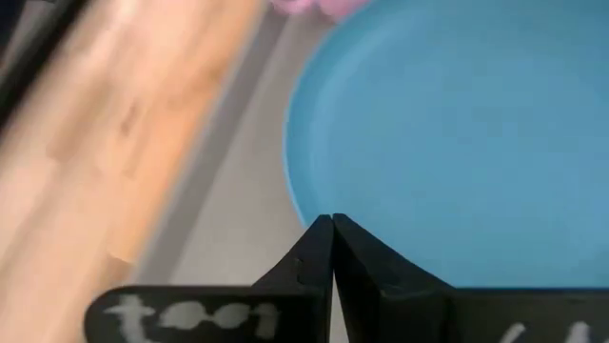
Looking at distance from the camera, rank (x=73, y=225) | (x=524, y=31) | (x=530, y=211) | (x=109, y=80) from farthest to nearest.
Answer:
(x=109, y=80), (x=73, y=225), (x=524, y=31), (x=530, y=211)

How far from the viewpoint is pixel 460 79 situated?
222 millimetres

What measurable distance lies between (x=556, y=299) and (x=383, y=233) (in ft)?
0.538

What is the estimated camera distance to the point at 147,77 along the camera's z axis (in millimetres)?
305

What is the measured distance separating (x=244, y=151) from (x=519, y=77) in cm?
20.7

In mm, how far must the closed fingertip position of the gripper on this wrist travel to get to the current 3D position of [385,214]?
101

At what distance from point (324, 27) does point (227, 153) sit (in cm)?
14.3

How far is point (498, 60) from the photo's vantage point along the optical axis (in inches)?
8.67

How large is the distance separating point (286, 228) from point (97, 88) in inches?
10.14

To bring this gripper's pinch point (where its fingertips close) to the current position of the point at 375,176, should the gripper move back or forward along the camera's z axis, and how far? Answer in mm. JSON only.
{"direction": "forward", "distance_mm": 102}

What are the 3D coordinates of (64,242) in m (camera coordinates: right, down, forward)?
(-0.205, 0.057, 0.258)

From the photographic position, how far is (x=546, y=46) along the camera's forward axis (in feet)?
0.706

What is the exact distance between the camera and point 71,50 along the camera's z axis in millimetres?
345

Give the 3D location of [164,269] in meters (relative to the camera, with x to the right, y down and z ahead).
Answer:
(-0.106, 0.070, 0.228)

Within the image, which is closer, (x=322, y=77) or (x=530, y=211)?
(x=530, y=211)

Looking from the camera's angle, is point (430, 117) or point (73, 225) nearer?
point (430, 117)

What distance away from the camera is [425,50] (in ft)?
0.765

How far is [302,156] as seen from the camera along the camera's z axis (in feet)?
0.729

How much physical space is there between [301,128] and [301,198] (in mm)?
54

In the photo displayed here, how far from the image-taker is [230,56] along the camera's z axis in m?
0.292

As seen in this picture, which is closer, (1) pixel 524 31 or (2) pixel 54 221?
(1) pixel 524 31

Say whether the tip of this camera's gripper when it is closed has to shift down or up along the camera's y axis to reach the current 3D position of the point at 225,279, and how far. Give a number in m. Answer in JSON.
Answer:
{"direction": "down", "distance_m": 0.054}

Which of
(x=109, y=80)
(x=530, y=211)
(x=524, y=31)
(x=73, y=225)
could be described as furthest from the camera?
(x=109, y=80)

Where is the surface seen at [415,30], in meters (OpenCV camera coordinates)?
(0.084, -0.112, 0.236)

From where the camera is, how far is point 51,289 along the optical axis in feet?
0.804

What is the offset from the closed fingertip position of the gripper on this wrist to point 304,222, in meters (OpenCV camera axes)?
(-0.012, 0.012, 0.092)

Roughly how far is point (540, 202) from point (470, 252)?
0.173ft
